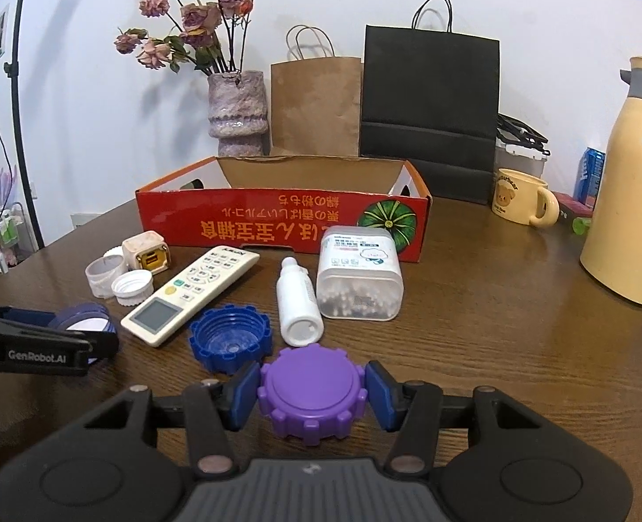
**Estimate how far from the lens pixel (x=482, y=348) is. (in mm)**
It's roughly 219 mm from the lens.

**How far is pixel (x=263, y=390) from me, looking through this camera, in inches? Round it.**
It's about 5 in away.

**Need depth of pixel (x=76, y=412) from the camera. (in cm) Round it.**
15 cm from the camera.

